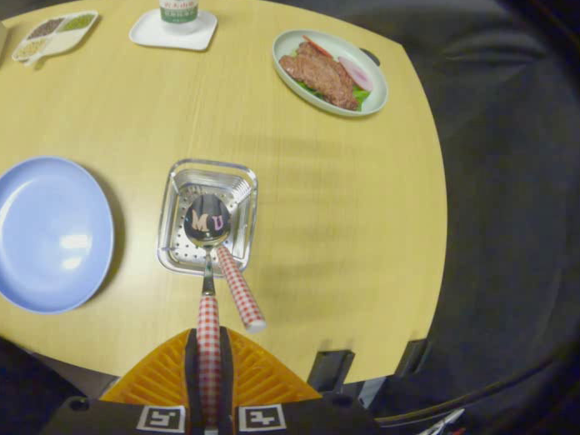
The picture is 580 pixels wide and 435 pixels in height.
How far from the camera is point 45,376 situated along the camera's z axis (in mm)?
204

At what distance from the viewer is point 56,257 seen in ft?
0.775

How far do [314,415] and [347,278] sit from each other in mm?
312

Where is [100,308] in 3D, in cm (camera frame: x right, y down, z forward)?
(-21.9, 12.9, 25.2)

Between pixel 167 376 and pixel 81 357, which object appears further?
pixel 81 357

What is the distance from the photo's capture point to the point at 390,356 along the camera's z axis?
0.379 m

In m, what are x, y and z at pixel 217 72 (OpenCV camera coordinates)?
(-0.092, -0.250, 0.345)

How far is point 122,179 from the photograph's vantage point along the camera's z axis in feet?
0.928

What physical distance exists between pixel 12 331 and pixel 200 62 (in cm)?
54.6

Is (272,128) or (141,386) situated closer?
(141,386)

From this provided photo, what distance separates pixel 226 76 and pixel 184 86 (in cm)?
6.6

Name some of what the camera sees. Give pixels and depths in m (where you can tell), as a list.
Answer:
- wire cutlery holder [247, 190]
- spoon [207, 240]
- blue plate [45, 232]: 0.234 m

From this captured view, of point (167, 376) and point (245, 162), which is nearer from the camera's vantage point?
point (167, 376)

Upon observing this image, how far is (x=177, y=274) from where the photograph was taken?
0.953ft

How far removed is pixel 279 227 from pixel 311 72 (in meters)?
0.268

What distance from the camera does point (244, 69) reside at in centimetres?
36.1

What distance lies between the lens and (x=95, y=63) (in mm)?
284

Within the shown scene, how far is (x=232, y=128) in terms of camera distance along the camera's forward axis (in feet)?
1.111
